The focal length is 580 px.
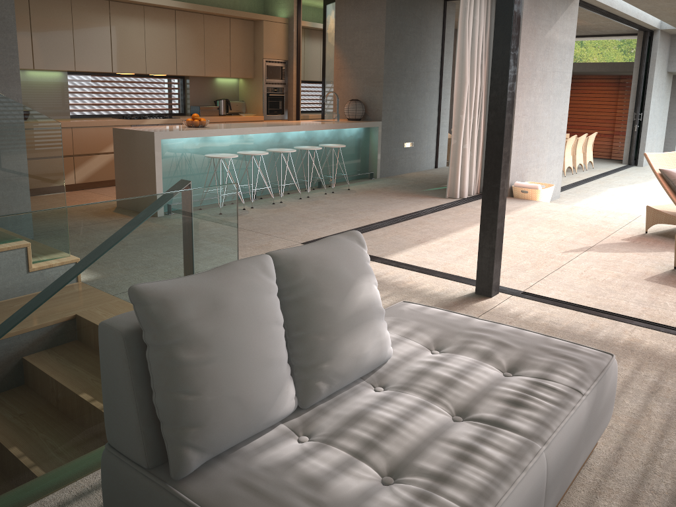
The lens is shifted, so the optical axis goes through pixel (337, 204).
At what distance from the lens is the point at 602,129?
751 inches

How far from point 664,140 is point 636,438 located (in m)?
16.0

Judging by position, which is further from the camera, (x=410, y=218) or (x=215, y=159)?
(x=215, y=159)

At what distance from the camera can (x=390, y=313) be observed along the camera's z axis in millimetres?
2635

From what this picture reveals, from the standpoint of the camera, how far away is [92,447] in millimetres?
2082

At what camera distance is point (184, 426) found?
146 centimetres

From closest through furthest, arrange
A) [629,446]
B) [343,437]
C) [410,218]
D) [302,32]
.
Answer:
[343,437] < [629,446] < [410,218] < [302,32]

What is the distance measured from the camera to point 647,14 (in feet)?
41.6

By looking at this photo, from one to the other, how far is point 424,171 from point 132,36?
16.9 ft

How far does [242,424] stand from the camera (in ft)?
5.15

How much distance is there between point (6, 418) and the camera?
6.01ft

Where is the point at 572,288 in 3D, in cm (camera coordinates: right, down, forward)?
(172, 62, 429)

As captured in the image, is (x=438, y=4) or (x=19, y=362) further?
(x=438, y=4)

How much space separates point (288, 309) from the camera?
6.00 ft

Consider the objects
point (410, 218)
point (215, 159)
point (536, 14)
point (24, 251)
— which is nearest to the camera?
point (24, 251)

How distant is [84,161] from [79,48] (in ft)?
4.82

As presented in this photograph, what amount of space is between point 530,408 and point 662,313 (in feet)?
8.27

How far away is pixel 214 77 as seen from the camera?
982cm

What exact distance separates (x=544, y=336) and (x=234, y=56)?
26.9 ft

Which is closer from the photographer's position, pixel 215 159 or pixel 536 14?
pixel 215 159

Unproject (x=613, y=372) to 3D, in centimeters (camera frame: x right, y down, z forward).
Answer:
(104, 63, 219)

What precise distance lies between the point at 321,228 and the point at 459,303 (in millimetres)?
2248

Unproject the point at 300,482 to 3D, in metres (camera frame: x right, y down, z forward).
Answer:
(-0.09, 0.69, 1.46)
